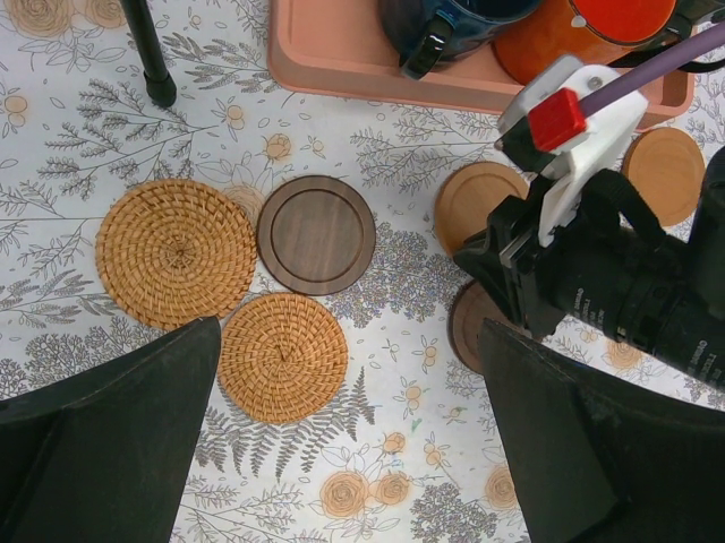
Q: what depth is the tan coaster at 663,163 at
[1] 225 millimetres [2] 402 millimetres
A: [2]
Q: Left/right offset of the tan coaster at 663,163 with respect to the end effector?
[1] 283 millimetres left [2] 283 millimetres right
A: [2]
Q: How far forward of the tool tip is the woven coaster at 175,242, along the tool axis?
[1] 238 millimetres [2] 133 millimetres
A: [2]
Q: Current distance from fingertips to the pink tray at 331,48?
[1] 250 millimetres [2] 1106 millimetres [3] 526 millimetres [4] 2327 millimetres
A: [1]
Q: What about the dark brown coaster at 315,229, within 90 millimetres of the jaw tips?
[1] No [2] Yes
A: [1]
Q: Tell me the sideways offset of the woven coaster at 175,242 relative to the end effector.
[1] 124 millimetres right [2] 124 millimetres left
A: [2]
